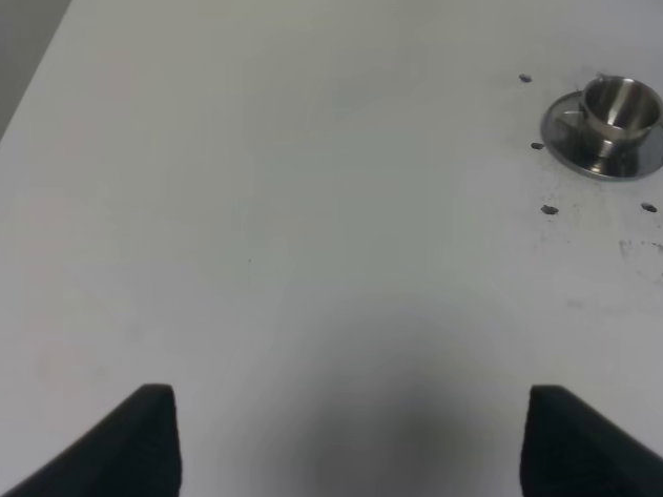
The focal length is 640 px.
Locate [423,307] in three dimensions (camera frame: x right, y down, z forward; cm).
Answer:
(6.0, 3.8, 41.5)

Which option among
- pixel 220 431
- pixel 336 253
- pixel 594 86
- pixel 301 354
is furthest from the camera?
pixel 594 86

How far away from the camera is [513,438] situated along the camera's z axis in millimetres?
367

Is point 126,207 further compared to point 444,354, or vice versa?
point 126,207

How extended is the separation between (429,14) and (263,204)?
0.261 m

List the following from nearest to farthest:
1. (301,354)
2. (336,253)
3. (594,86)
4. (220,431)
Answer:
(220,431) → (301,354) → (336,253) → (594,86)

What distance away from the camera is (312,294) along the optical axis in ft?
1.376

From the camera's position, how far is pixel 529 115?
0.515m

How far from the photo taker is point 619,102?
0.481 metres

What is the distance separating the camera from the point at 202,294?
16.50 inches

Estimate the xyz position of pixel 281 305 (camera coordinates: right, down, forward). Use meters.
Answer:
(-0.033, 0.037, 0.415)

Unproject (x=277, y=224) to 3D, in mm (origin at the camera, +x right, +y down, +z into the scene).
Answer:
(-38, -17, 452)

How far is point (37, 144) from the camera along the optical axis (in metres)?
0.494

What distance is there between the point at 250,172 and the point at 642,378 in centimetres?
29.8

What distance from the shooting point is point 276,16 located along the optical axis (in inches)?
22.95

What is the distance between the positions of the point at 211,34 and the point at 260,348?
31.0 cm

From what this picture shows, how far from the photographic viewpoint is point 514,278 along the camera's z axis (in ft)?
1.402

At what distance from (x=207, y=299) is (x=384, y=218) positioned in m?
0.136

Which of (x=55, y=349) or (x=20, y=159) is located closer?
(x=55, y=349)

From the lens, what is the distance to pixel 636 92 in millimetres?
475

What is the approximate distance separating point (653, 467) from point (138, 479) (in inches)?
3.00

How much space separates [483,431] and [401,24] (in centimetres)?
37.2

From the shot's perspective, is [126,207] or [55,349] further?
[126,207]
